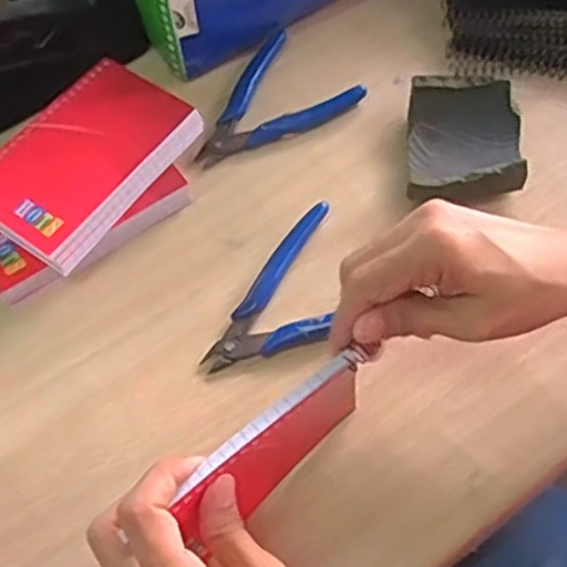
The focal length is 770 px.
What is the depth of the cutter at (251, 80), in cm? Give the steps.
Edge pixels: (286, 33), (199, 162)
Actual size across the line of sight ≈ 10.6 cm
Apparent size = √((286 − 199)² + (162 − 33)²) = 156 px
Distance from the camera = focal length × actual size ÷ apparent size = 770 × 10.6 ÷ 156 = 52.3 cm
